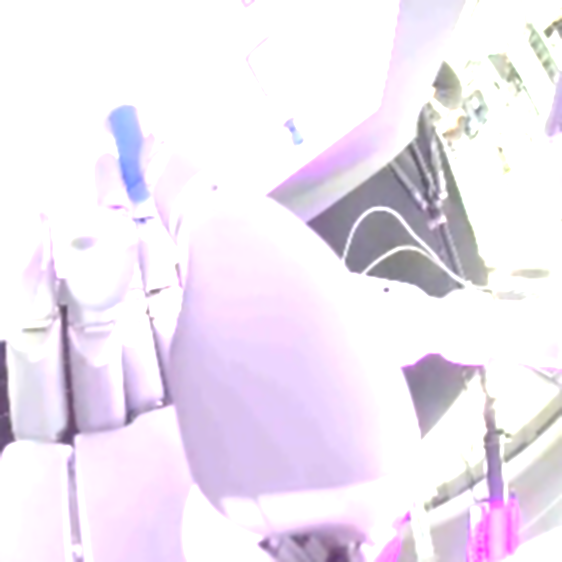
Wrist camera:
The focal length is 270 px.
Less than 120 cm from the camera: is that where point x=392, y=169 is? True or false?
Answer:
True
